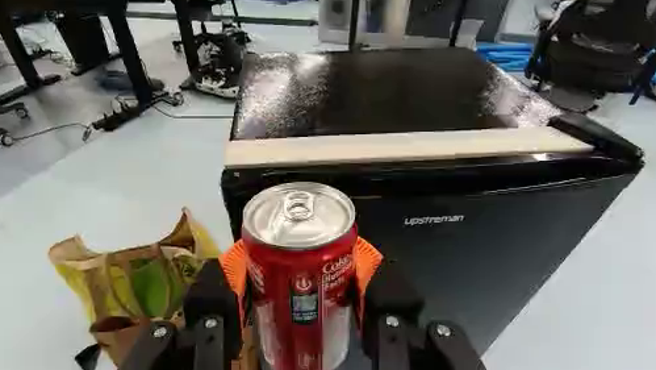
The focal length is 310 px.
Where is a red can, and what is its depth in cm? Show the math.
Location: (300, 229)
Opposite edges: (252, 286), (353, 276)
Size in pixels = √((353 − 252)² + (286 − 276)²) = 101 px
Real size ≈ 5.2 cm
Distance from the camera = focal length × real size ÷ size in pixels = 310 × 5.2 ÷ 101 = 16.0 cm
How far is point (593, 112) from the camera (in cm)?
212.9
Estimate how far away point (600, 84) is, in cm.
158.1
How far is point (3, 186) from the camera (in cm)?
160.1
